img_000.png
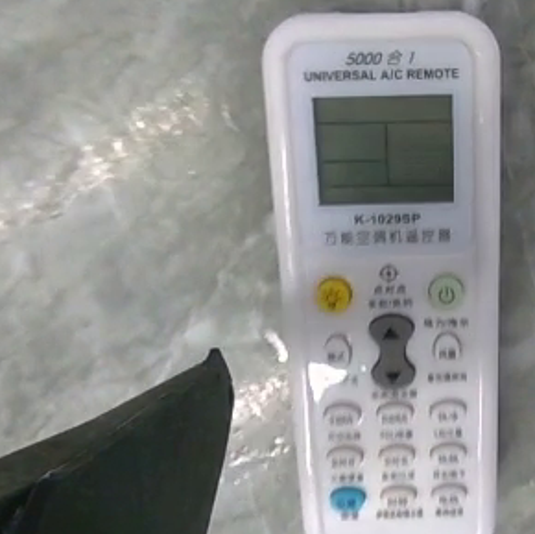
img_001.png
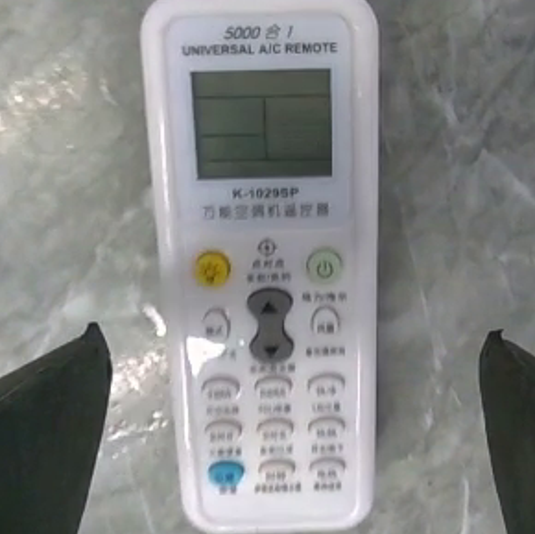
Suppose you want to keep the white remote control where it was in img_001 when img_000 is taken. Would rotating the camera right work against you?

no

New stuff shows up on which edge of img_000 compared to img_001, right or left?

left

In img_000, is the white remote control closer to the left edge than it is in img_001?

no

